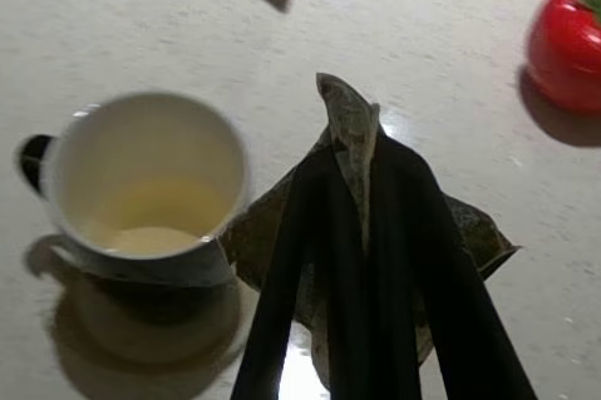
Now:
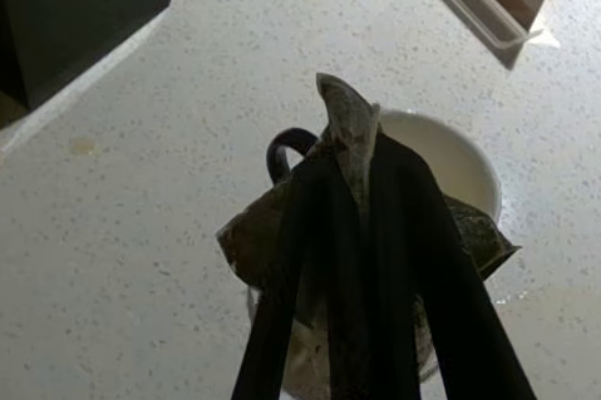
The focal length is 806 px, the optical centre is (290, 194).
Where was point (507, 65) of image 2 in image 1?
[281, 9]
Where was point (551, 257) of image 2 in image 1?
hidden
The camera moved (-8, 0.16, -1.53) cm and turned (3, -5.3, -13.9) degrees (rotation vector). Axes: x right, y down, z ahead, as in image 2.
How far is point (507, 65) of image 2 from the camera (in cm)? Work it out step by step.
In image 1: (281, 9)
Lens distortion: small
Corrected for the turn = (281, 9) rotated by (-3, 5.3, 13.9) degrees = (394, 64)
Disparity in x = 394 - 507 = -113 px
Pixels from centre = 394 - 290 = 104 px
Depth = (focal length * move right - pixels from centre * move ahead) / disparity = (806 * (-8) - 104 * (-1.53)) / (-113) = (-6448 - (-159.12)) / (-113) = -6288.88 / (-113) = 55.7 cm
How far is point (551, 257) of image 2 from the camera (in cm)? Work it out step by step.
In image 1: hidden, so can't triangulate
Depth by eye: about 46.8 cm
